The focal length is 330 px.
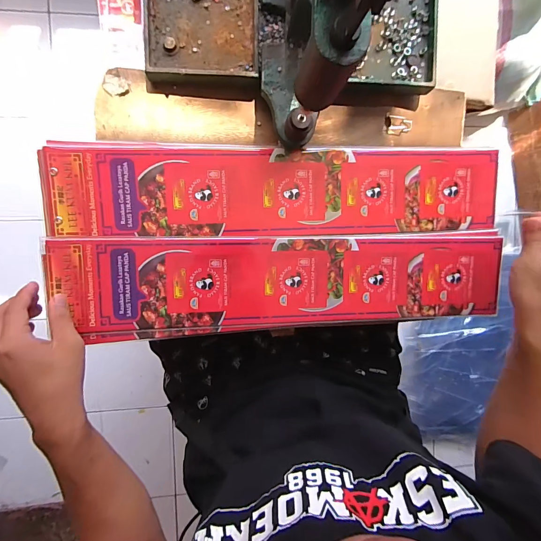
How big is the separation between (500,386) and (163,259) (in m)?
0.443

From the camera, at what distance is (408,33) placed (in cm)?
42.1

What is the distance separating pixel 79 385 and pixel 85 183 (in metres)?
0.227

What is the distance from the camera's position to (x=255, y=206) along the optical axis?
0.418 meters

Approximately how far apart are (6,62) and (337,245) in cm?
129.8

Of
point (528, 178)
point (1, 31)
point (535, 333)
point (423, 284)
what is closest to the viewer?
point (535, 333)

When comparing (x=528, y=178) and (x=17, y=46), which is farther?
(x=528, y=178)

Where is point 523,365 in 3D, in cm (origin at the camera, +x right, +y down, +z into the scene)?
(29.1, 11.0, 38.0)

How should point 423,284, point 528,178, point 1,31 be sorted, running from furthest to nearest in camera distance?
1. point 528,178
2. point 1,31
3. point 423,284

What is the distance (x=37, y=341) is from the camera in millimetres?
331

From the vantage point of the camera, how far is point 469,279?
17.86 inches

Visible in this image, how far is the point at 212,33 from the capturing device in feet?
1.306

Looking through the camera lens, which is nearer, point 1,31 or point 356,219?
point 356,219

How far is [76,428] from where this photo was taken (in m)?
0.329

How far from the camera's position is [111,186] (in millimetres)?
390

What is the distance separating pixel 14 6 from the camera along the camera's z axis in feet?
3.482

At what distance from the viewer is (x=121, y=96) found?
398mm

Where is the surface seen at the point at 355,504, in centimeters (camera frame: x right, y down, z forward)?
(7.2, 19.9, 28.0)

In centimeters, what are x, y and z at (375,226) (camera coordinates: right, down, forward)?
(14.1, -6.0, 44.4)

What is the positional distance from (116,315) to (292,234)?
0.236 metres

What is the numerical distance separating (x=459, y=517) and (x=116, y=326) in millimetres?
376

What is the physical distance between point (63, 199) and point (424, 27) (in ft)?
1.623

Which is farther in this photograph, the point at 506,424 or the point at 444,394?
the point at 444,394
